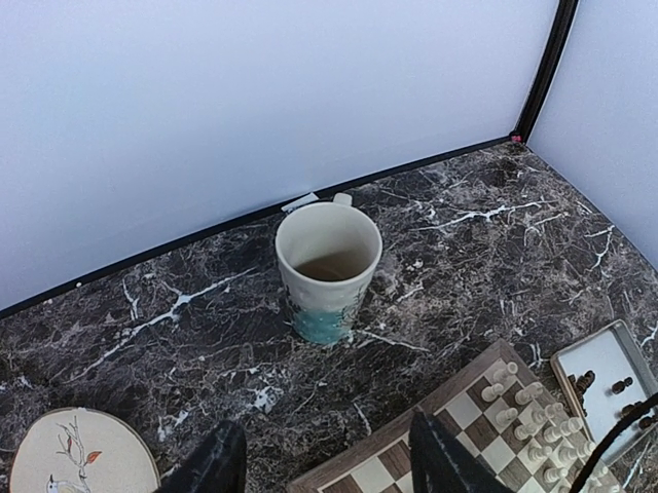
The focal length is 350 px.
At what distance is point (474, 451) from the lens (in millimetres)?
284

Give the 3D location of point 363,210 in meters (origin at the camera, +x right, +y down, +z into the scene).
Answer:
(0.065, -0.057, 0.527)

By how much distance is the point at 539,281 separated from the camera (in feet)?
1.467

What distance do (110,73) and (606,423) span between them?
710mm

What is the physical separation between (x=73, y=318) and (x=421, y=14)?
2.093 ft

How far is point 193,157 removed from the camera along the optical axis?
0.423m

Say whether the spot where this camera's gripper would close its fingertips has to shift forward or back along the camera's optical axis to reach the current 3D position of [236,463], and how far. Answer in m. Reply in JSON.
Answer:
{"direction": "back", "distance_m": 0.017}

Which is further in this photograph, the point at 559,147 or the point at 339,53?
the point at 559,147

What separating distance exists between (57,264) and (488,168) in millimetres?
753

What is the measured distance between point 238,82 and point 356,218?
0.718 ft

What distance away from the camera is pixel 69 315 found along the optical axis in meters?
0.388

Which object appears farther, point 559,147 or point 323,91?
point 559,147

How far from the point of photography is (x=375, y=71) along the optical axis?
0.457 meters

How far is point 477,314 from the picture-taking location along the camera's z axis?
0.414m

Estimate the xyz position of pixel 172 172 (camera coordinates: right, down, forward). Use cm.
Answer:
(-19.1, -9.8, 42.1)

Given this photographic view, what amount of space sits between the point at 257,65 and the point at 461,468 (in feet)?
1.385

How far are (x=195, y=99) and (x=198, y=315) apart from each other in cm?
25.7

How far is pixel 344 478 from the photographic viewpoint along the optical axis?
10.62 inches

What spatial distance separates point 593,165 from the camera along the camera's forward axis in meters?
0.604

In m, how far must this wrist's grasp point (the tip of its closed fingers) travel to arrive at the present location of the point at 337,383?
0.281

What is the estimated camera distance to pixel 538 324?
40.3 centimetres

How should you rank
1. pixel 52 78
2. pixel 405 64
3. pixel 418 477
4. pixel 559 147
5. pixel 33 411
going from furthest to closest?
pixel 559 147, pixel 405 64, pixel 33 411, pixel 52 78, pixel 418 477

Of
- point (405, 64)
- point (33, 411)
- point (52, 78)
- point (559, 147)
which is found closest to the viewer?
point (52, 78)

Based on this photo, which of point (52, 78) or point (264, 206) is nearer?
point (52, 78)

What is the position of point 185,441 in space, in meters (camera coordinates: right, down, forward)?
(-0.138, 0.199, 0.308)

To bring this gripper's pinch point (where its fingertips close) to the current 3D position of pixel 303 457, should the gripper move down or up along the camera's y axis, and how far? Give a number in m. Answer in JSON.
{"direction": "down", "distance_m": 0.153}

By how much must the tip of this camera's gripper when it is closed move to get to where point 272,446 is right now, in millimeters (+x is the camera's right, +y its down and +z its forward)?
(-49, 144, 220)
